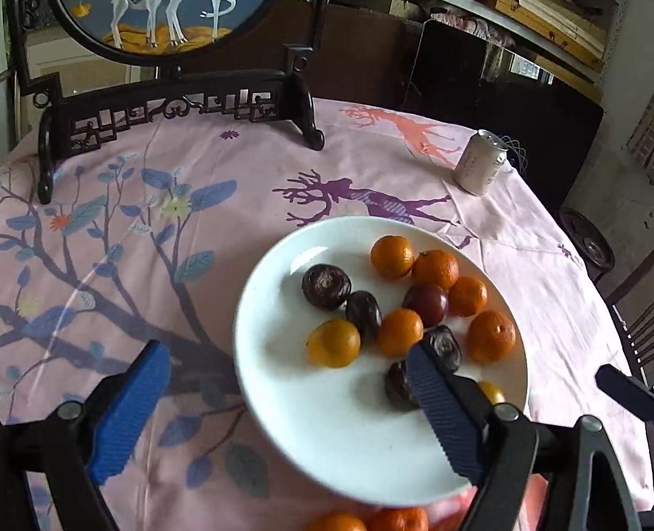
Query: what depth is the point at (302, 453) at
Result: 18.2 cm
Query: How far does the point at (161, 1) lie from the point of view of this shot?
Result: 25.5 cm
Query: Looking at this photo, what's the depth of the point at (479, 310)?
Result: 29.4 cm
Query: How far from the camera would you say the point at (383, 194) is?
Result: 41.2 cm
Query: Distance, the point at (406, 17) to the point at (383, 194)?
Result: 100.1 cm
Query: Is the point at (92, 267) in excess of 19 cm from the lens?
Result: yes
